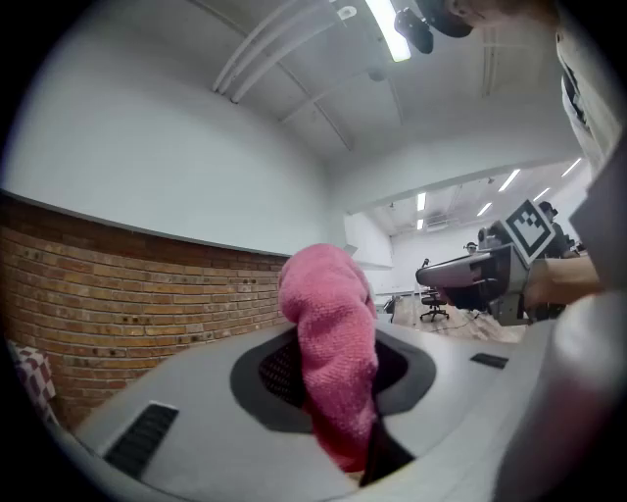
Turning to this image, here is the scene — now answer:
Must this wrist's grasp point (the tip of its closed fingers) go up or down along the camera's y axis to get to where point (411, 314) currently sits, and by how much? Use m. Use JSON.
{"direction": "down", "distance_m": 1.681}

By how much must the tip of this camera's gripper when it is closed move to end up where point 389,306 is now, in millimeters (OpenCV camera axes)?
(951, 814, 1836)

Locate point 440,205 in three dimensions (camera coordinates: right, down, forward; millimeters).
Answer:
(3567, -1252, 3719)

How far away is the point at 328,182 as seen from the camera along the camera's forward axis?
7.369 ft

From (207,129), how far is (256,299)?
1.333 meters

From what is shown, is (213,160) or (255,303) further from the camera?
(255,303)

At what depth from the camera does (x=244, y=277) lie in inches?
40.02

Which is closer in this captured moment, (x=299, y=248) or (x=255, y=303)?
(x=255, y=303)

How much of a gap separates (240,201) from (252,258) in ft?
1.460

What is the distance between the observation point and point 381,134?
183.0cm

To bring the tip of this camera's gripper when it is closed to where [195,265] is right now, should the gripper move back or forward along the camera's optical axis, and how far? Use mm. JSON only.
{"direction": "forward", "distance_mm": 634}

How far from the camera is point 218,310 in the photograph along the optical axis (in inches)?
31.57

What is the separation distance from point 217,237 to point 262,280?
509 millimetres

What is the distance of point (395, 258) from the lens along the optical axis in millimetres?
5380

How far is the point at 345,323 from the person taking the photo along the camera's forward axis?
6.4 cm

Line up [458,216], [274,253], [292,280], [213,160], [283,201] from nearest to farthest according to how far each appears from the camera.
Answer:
[292,280]
[213,160]
[274,253]
[283,201]
[458,216]

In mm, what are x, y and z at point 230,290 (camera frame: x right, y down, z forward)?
(-639, 307, 904)

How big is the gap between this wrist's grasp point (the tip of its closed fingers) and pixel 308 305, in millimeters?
49

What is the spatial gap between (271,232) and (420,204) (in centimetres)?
397.2

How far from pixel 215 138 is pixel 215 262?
2.941ft

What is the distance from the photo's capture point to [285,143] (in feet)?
4.936

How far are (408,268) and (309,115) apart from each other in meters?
5.504

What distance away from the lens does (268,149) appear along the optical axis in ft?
4.139

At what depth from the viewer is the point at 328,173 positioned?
228.9 cm

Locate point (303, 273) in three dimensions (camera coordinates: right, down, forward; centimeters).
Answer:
(-1.1, 1.5, 8.3)

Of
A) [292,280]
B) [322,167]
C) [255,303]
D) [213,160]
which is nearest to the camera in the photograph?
[292,280]

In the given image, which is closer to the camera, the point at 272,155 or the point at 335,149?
the point at 272,155
